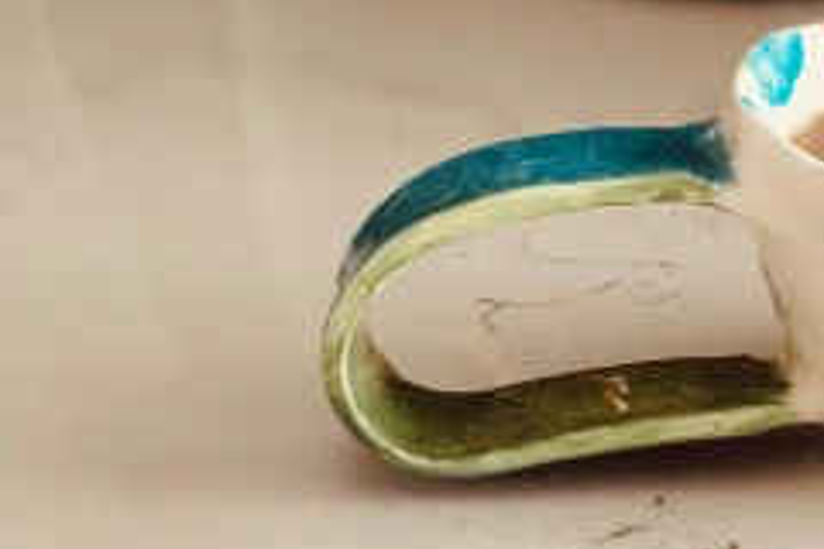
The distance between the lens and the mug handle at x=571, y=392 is 77.6 centimeters.
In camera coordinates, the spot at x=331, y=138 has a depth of 92.6 centimeters.
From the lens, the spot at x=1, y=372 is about 82.1 centimeters away.
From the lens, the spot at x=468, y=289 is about 84.9 centimeters away.
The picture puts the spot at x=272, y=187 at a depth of 90.1 centimeters.
